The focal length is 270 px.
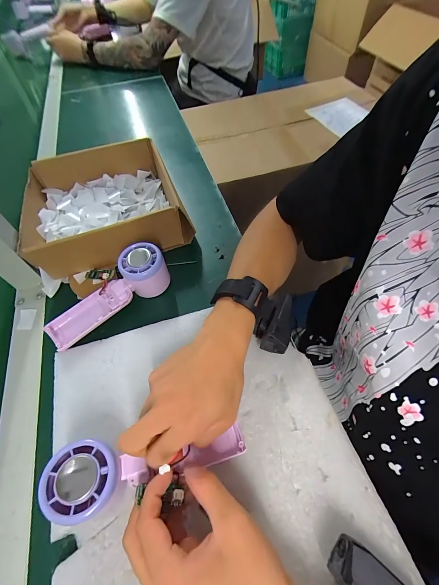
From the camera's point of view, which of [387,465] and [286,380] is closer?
[387,465]

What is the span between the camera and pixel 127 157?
1.550 feet

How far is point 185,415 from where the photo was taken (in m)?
0.223

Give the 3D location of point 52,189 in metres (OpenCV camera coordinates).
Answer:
(-0.281, -0.172, 0.453)

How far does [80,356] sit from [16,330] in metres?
0.105

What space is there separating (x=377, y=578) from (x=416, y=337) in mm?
170

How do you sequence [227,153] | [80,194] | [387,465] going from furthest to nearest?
[227,153]
[80,194]
[387,465]

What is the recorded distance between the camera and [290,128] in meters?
0.748

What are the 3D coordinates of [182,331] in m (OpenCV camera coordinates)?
(-0.046, 0.047, 0.332)

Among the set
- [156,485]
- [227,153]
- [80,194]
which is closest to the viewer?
[156,485]

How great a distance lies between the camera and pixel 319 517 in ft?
0.756

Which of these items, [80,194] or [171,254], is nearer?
[171,254]

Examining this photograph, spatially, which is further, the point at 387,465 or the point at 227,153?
the point at 227,153

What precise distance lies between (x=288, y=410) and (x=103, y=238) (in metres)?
0.309

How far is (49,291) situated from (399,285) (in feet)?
1.385

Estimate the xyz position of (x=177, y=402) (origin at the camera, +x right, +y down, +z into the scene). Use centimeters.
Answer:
(-3.6, 9.3, 22.8)

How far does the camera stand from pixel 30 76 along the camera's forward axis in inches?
39.42

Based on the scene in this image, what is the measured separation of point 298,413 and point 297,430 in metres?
0.015

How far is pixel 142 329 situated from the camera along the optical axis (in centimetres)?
33.3

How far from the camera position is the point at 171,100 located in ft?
2.428

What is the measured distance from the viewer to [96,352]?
0.322 metres

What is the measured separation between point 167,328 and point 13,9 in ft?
5.388

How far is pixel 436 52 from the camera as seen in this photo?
19.3cm
